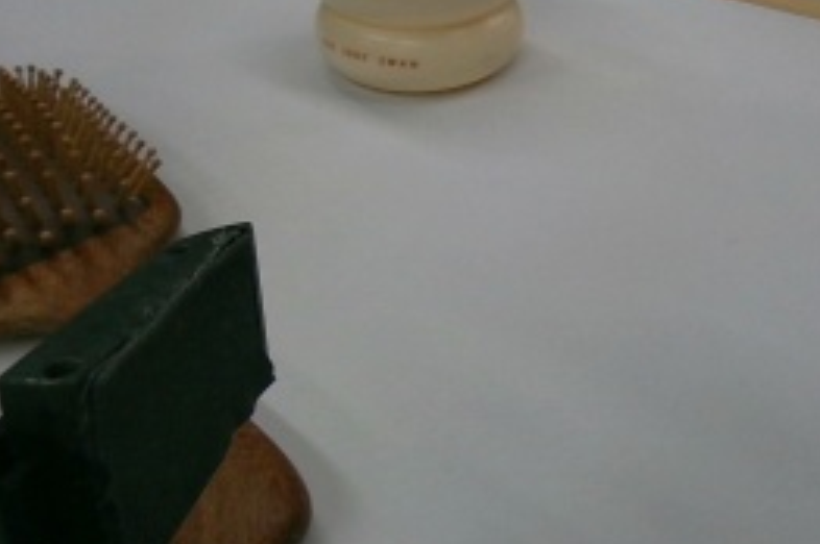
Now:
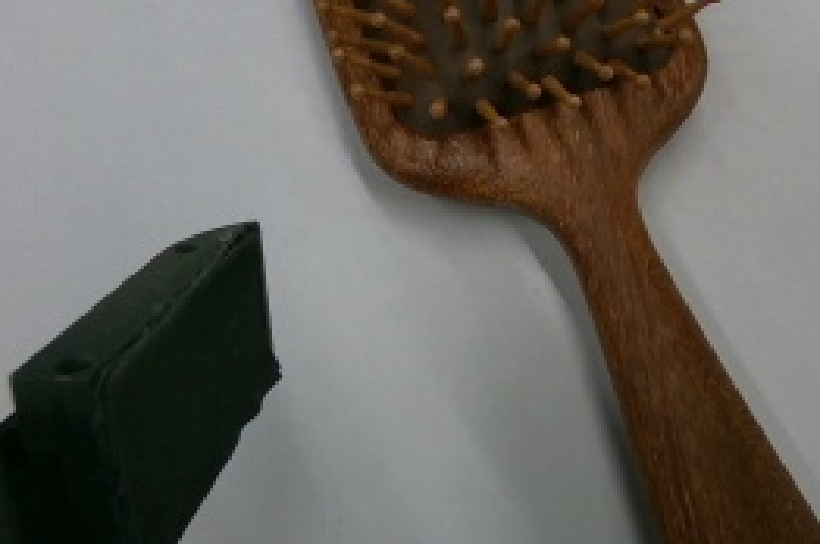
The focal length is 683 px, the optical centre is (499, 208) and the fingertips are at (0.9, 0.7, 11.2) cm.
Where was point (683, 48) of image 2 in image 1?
[155, 203]
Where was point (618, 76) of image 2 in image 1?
[102, 224]
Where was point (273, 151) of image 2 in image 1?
out of view
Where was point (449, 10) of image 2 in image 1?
out of view
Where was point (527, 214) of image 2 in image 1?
[39, 326]
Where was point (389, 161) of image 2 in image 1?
out of view
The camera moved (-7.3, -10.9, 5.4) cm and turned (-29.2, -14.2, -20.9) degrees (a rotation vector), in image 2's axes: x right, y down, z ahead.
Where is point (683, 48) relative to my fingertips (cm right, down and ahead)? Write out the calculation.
In image 1: (155, 203)
Lens distortion: small
Without the rotation = (155, 203) rotated by (29.2, 14.2, 20.9) degrees = (398, -268)
Shift in y = -268 − 48 = -316 px
Pixels from centre = -268 − 208 = -476 px
Depth = (focal length × move down − pixels from centre × move ahead) / shift = (683 × (-10.9) − (-476) × 5.4) / (-316) = (-7444.7 − (-2570.4)) / (-316) = -4874.3 / (-316) = 15.4 cm
Right of the camera = (x − centre x) × depth / focal length = (683 − 499) × 15.4 / 683 = 4.1 cm
Down from the camera = (y − centre y) × depth / focal length = (48 − 208) × 15.4 / 683 = -3.6 cm
From the fingertips = (right, down, depth) − fingertips = (4.1, -3.6, 15.4) − (0.9, 0.7, 11.2) = (3.2, -4.3, 4.2) cm
Between the fingers? no
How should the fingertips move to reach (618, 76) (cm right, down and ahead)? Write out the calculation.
In image 1: (102, 224)
Lens distortion: small
Without the rotation = (102, 224) rotated by (29.2, 14.2, 20.9) degrees = (343, -258)
Shift in y = -258 − 76 = -334 px
Pixels from centre = -258 − 208 = -466 px
Depth = (focal length × move down − pixels from centre × move ahead) / shift = (683 × (-10.9) − (-466) × 5.4) / (-334) = (-7444.7 − (-2516.4)) / (-334) = -4928.3 / (-334) = 14.8 cm
Right of the camera = (x − centre x) × depth / focal length = (618 − 499) × 14.8 / 683 = 2.6 cm
Down from the camera = (y − centre y) × depth / focal length = (76 − 208) × 14.8 / 683 = -2.9 cm
From the fingertips = (right, down, depth) − fingertips = (2.6, -2.9, 14.8) − (0.9, 0.7, 11.2) = (1.7, -3.6, 3.6) cm
Between the fingers? no
